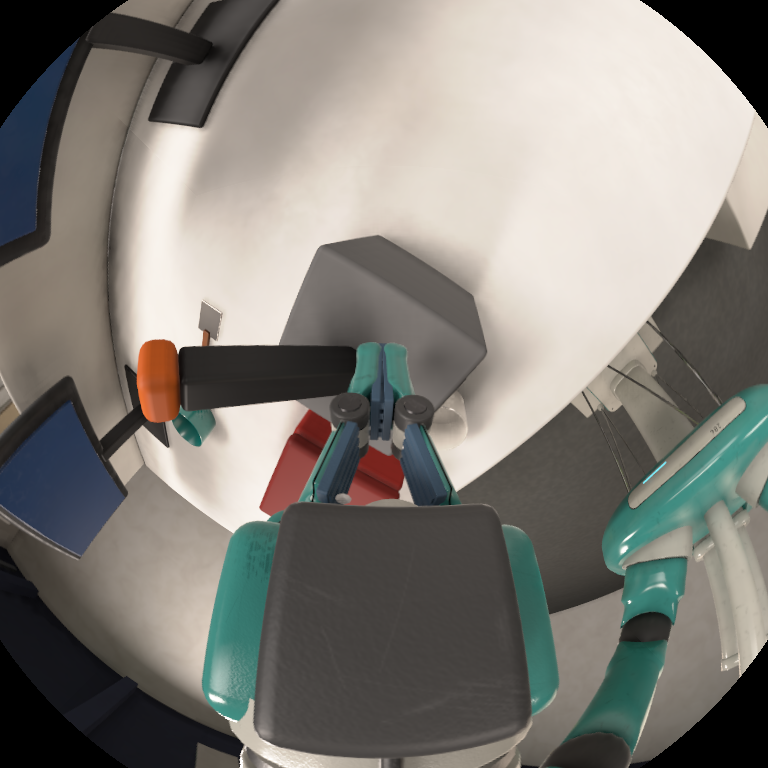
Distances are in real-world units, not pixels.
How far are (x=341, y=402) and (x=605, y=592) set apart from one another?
5324 millimetres

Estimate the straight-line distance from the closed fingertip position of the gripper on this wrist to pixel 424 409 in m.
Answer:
0.041

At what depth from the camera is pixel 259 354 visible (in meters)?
0.139

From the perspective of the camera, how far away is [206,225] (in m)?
0.305

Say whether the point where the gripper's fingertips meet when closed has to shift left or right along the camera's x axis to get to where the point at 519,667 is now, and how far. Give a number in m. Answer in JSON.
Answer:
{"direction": "right", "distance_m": 0.017}

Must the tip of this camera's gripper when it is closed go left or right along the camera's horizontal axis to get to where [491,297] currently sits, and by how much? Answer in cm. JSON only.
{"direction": "right", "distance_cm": 12.2}

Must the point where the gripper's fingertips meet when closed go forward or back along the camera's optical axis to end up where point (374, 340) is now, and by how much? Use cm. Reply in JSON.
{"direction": "forward", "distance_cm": 4.6}

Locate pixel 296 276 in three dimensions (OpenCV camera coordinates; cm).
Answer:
(-11.2, -13.7, 32.5)

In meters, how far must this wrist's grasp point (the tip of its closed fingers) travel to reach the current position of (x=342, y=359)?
0.047

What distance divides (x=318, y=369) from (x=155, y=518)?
478.3 cm

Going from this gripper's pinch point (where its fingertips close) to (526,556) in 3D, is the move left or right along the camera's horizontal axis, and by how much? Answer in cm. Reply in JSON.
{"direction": "right", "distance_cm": 3.2}

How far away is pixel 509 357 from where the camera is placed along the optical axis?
31.9 cm

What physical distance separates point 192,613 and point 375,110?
4768mm

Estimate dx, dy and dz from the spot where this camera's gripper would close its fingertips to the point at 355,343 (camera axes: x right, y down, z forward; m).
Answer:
(-0.018, -0.025, 0.051)

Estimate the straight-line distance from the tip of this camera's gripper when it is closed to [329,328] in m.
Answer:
0.070

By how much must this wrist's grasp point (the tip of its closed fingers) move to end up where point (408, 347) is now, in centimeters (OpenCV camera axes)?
(1.7, -2.1, 4.3)

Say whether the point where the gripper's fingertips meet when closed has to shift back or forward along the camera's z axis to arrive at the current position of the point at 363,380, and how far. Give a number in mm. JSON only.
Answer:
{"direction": "back", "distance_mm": 23}

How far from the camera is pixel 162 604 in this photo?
80.45 inches

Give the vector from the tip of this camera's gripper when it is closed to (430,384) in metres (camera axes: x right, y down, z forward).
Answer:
(0.033, 0.003, 0.054)

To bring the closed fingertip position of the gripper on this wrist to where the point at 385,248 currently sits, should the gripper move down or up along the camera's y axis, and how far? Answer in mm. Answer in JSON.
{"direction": "up", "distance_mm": 120}
